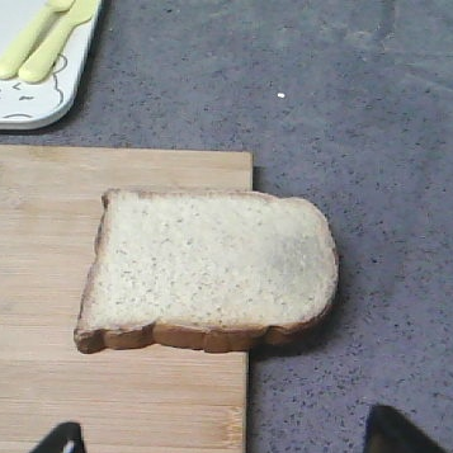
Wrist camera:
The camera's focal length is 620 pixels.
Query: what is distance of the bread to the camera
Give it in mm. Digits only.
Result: 345
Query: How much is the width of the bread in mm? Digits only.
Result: 136
